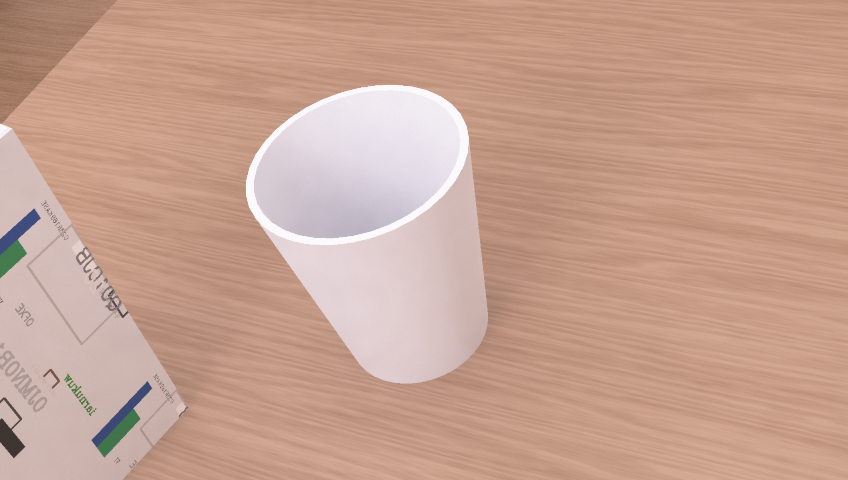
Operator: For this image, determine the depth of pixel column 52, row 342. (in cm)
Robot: The scene depth at pixel column 52, row 342 is 43.1 cm.
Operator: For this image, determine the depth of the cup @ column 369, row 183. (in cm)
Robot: The scene depth at the cup @ column 369, row 183 is 48.5 cm.
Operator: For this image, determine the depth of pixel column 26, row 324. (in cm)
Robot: The scene depth at pixel column 26, row 324 is 42.0 cm.
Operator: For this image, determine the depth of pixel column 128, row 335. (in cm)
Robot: The scene depth at pixel column 128, row 335 is 45.9 cm.
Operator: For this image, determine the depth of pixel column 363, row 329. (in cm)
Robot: The scene depth at pixel column 363, row 329 is 45.0 cm.
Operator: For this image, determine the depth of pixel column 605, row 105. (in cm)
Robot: The scene depth at pixel column 605, row 105 is 56.5 cm.
